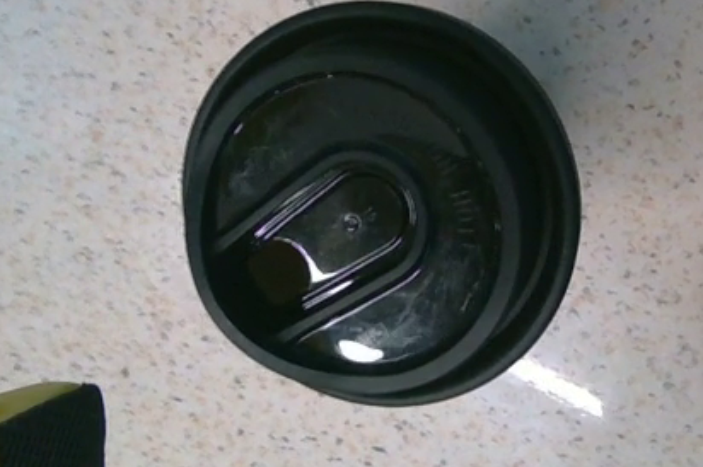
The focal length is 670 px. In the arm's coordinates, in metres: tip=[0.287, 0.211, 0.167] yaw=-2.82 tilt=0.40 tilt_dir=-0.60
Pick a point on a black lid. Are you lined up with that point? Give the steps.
Black lid: pixel (381, 190)
Going straight down, the gripper lands at: (467, 321)
Offset right in the picture: about -0.017 m
Offset up in the picture: about 0.024 m
Picture right, in the arm's axes = (cos(yaw), sin(yaw)) = (cos(-2.82), sin(-2.82)) = (-0.949, -0.316)
Picture up, in the arm's axes = (-sin(yaw), cos(yaw)) = (0.316, -0.949)
Move = offset right * picture right + offset up * picture up = -0.017 * (-0.949, -0.316) + 0.024 * (0.316, -0.949) = (0.024, -0.017) m
Goal = tip + move = (0.287, 0.211) + (0.024, -0.017) = (0.311, 0.194) m
Distance to move = sqrt(0.024^2 + (-0.017)^2) = 0.029 m
Lined up (within 0.02 m)? 0.029 >= 0.02, so no
